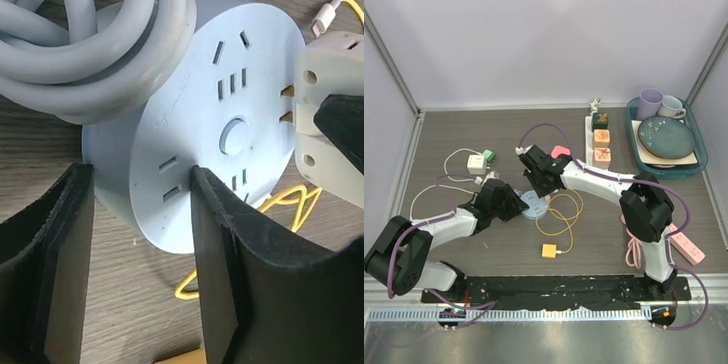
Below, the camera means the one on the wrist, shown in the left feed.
Question: What is the lateral distance, with direction, from the gripper tips to the pale blue round socket hub at (220,131), in m? Round it. Leave out the unit. Positive means right.
Answer: +0.03

Question: Sideways move to line up with the white rectangular plug at (344,73), please. (in m) Round it. Leave out the unit. Use signs: + is right.
Answer: +0.07

Question: In gripper-forward terms, how far away is the white rectangular plug at (344,73) from the tips, in m? Round it. Leave out the unit.
Answer: 0.02

Question: How far ahead of the fingertips is the pale blue round socket hub at (220,131), measured along the gripper's pointing direction, in m? Round it. Leave out the unit.
Answer: 0.01

